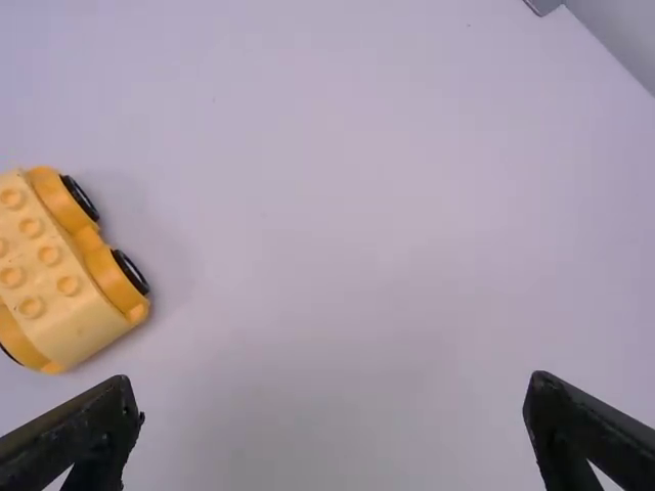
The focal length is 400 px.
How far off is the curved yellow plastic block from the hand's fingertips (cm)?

14 cm

